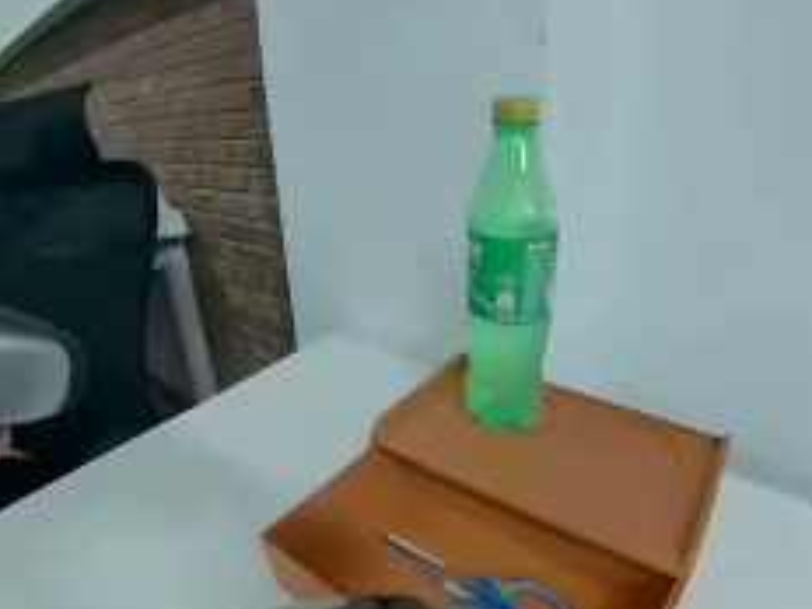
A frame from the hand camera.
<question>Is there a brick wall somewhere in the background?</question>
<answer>Yes, a brown brick wall is visible on the left side of the background.</answer>
<question>Give the depth of the box at pixel (x=638, y=498) relative to the camera. Roughly is fine. Reply in plain English.</question>
<answer>The box at pixel (x=638, y=498) is at a depth of 13 in.</answer>
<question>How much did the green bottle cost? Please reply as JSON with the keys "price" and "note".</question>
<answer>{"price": null, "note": "The photo doesn't show what the bottle cost, so I can't tell."}</answer>
<question>How far apart, point to point, are the bottle at pixel (x=512, y=267) and the scissors at pixel (x=481, y=589)? Roughly is fine. Reply in plain English.</question>
<answer>Measured in 3D, the distance from the bottle at pixel (x=512, y=267) to the scissors at pixel (x=481, y=589) is 8 in.</answer>
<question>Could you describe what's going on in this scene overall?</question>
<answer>A green plastic bottle stands on the raised section of an open, orange-brown box on a white table. Inside the box are a few items, including something with blue handles. A dark chair and a brick wall can be seen in the background on the left, with pale walls behind the table.</answer>
<question>I'd like to know the width of the bottle at pixel (x=512, y=267). Roughly is fine. Reply in plain English.</question>
<answer>The bottle at pixel (x=512, y=267) measures 2 in across.</answer>
